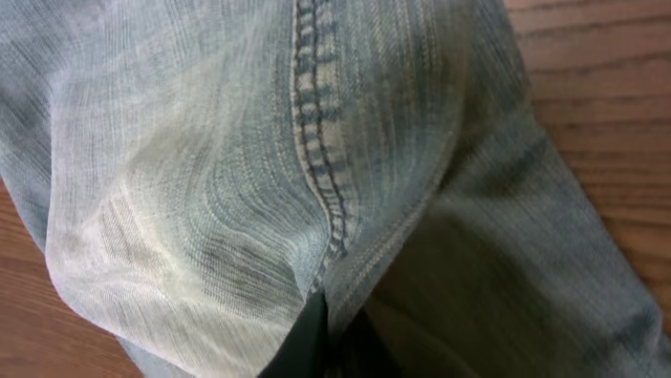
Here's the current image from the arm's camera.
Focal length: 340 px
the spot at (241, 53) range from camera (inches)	5.2
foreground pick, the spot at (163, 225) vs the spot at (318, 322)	spot at (318, 322)
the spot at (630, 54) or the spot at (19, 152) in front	spot at (630, 54)
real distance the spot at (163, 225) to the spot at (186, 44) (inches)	3.1
